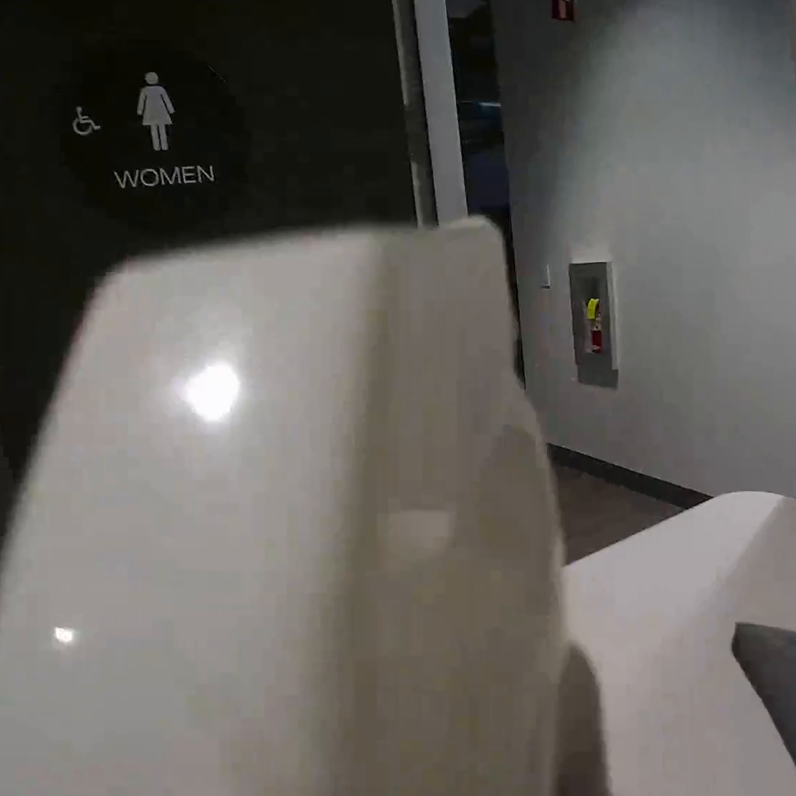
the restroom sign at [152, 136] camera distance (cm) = 104.0
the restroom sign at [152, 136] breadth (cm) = 31.8
